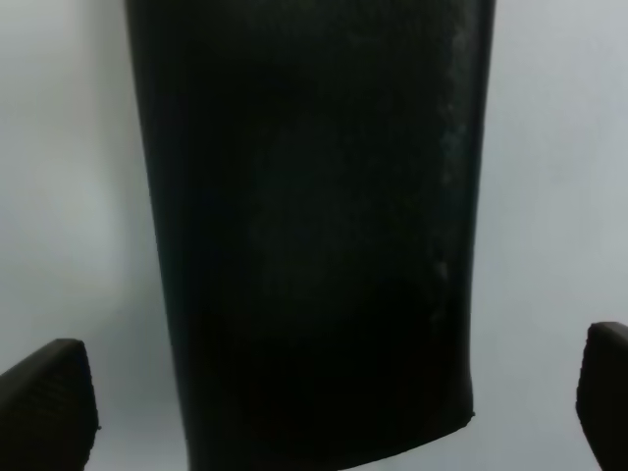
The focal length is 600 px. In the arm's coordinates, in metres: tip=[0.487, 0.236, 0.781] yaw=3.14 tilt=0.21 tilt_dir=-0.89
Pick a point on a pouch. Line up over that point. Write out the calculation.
Pouch: at (314, 236)
Going straight down, the gripper lands at: (338, 358)
Offset right in the picture ≈ -0.004 m
Offset up in the picture ≈ 0.027 m
Picture right, in the arm's axes = (cos(yaw), sin(yaw)) = (cos(3.14), sin(3.14)) = (-1.000, 0.002)
Picture up, in the arm's axes = (-sin(yaw), cos(yaw)) = (-0.002, -1.000)
Move = offset right × picture right + offset up × picture up = -0.004 × (-1.000, 0.002) + 0.027 × (-0.002, -1.000) = (0.004, -0.027) m
Target = tip + move = (0.487, 0.236) + (0.004, -0.027) = (0.491, 0.209) m
Distance to move = √(0.004² + (-0.027)²) = 0.027 m
Lined up to begin with (within 0.02 m)? 0.027 ≥ 0.02, so no
